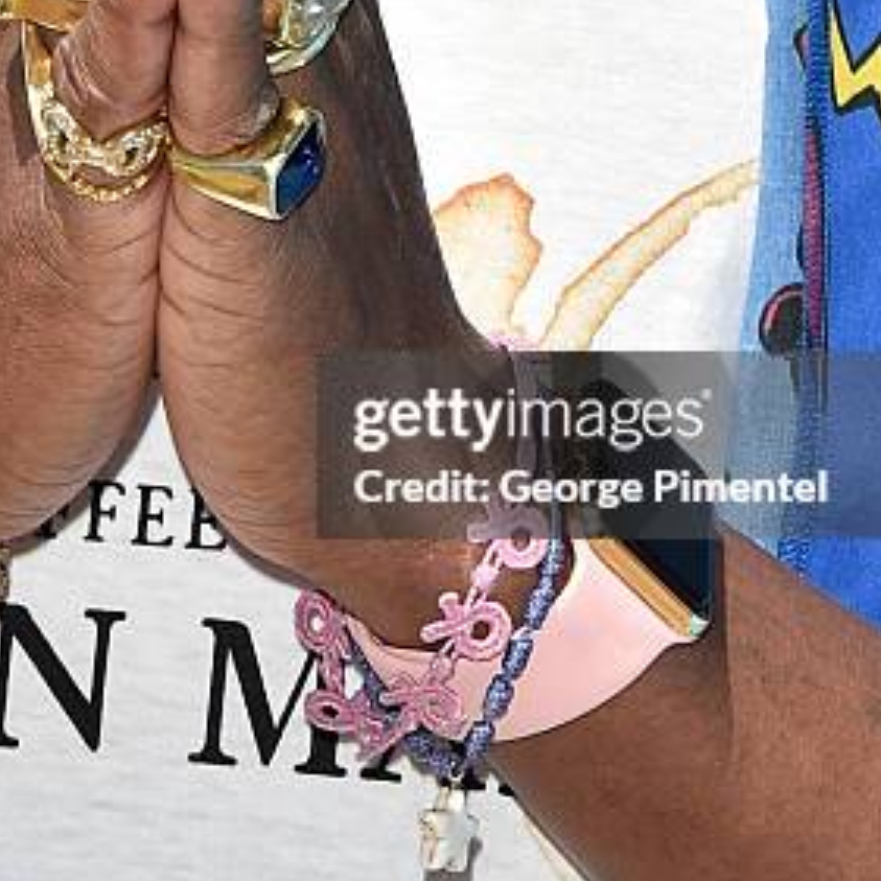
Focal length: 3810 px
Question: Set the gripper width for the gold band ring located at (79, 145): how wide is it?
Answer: Approximately 20 mm

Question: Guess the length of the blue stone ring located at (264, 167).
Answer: Approximately 23 mm

